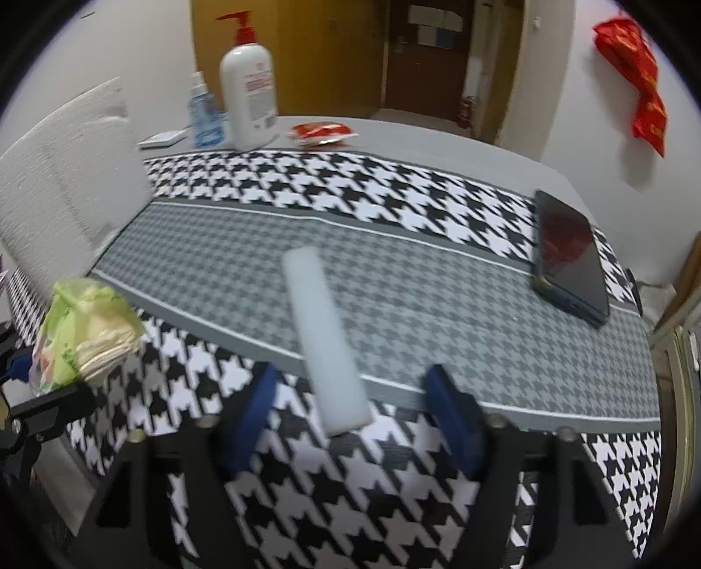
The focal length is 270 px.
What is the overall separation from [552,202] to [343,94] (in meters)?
2.235

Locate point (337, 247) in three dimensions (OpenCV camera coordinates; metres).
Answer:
(-0.009, -0.034, 0.179)

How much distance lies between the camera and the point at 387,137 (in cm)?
31.0

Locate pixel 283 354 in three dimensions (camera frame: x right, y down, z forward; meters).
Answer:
(-0.034, 0.029, 0.132)

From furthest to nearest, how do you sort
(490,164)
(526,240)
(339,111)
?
1. (339,111)
2. (490,164)
3. (526,240)

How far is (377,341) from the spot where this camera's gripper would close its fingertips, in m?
0.020

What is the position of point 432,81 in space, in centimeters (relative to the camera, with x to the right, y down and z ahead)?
(104.8, -278.5, 249.8)

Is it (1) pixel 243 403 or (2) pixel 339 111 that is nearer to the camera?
(1) pixel 243 403

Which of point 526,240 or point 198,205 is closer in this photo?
point 526,240

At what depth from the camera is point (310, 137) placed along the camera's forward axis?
265mm

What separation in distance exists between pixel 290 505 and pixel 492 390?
0.111 meters

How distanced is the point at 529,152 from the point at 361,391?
4.723ft

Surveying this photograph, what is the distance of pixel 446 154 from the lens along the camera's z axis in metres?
0.287

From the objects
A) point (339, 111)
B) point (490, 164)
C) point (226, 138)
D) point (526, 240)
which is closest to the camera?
point (526, 240)

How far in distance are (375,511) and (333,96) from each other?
7.320 feet

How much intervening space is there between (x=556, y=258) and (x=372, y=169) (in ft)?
0.630

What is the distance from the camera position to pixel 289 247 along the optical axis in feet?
0.582

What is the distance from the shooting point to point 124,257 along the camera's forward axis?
7.04 inches

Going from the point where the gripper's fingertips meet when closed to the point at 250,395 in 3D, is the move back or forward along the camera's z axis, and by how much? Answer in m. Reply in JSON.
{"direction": "back", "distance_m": 0.042}

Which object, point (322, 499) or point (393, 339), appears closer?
point (322, 499)

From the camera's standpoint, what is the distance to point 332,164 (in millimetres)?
257

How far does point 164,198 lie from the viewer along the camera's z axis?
0.766 feet

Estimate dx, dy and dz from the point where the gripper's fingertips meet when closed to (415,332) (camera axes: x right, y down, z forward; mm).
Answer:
(33, -18, 11)

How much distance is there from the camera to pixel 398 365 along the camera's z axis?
12.9 cm

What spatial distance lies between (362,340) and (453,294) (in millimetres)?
64

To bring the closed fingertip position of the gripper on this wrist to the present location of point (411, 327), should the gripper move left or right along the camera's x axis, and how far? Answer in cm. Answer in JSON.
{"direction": "right", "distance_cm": 3.1}

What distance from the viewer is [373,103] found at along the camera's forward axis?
8.567 feet
